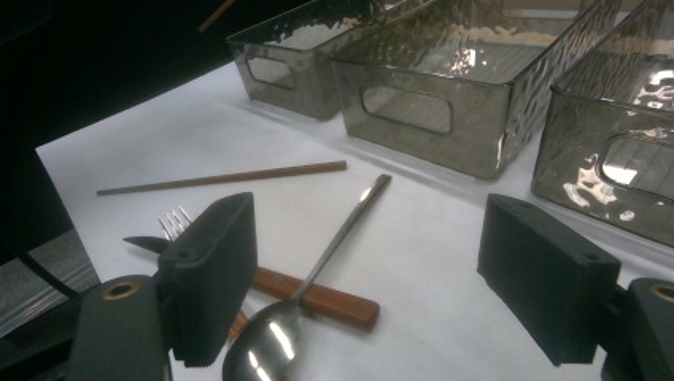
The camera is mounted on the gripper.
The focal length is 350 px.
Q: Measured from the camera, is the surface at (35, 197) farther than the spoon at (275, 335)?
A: Yes.
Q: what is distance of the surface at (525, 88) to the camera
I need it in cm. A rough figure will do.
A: Approx. 22 cm.
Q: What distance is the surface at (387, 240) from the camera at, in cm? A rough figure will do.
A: Approx. 23 cm.
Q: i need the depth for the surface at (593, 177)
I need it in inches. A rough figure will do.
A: Approx. 8 in.
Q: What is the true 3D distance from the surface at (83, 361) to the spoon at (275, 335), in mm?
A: Approx. 138 mm.
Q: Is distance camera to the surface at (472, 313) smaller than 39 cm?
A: Yes.
